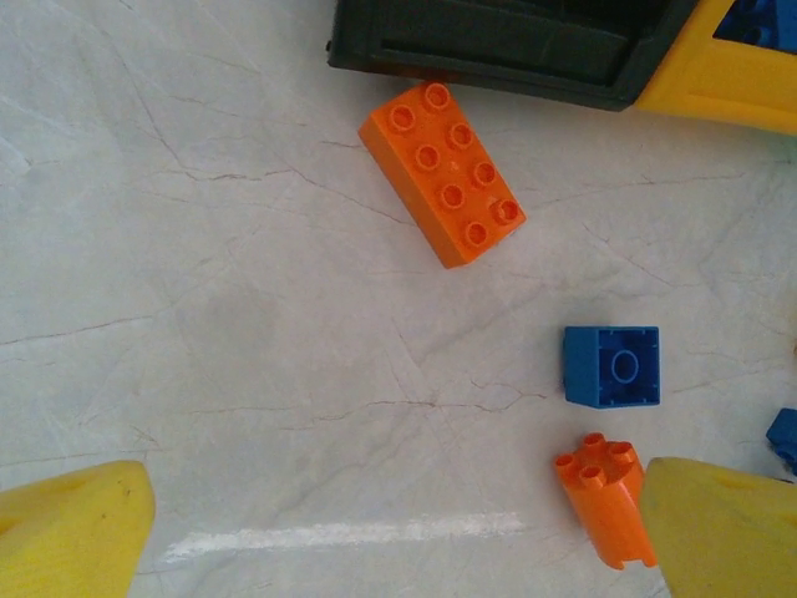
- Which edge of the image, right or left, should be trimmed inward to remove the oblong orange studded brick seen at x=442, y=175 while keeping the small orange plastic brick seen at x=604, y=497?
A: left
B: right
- A
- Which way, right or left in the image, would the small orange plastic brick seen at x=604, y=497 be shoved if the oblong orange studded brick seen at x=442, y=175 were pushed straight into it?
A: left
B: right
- B
